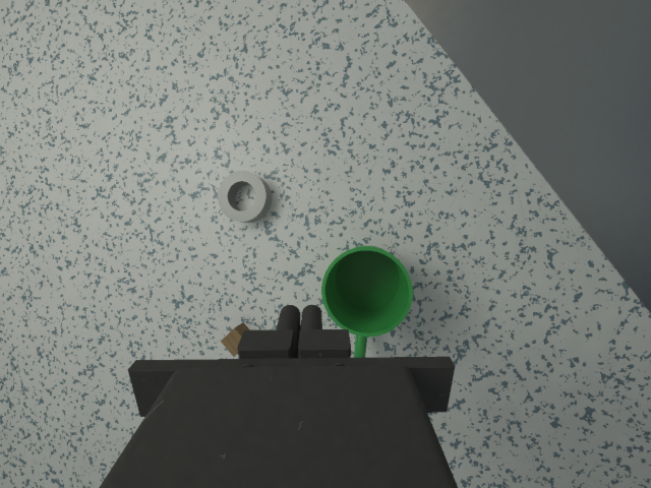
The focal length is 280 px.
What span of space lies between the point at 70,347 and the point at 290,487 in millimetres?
438

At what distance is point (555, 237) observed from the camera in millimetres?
275

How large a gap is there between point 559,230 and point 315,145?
257 millimetres

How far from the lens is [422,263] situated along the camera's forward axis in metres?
0.294

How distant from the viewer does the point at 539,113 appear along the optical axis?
0.863 m

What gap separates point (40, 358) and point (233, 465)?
46.7cm

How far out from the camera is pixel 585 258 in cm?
27.1

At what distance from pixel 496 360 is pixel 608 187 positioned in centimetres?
90.6

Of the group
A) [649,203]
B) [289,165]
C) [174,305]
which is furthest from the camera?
[649,203]

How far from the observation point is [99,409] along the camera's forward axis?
1.168 feet

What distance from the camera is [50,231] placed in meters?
0.365

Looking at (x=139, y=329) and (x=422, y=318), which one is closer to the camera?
(x=422, y=318)

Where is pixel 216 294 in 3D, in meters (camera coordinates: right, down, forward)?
(-0.127, 0.058, 0.330)

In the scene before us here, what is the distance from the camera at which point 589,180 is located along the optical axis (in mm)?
844

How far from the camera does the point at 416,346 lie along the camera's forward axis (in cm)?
29.6

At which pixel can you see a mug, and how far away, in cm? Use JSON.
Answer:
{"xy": [366, 293], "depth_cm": 29.9}

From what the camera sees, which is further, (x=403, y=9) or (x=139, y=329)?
(x=139, y=329)

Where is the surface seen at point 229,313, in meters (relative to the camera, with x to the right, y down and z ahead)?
(-0.111, 0.080, 0.328)

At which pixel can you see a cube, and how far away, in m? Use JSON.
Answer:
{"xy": [234, 339], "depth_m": 0.303}
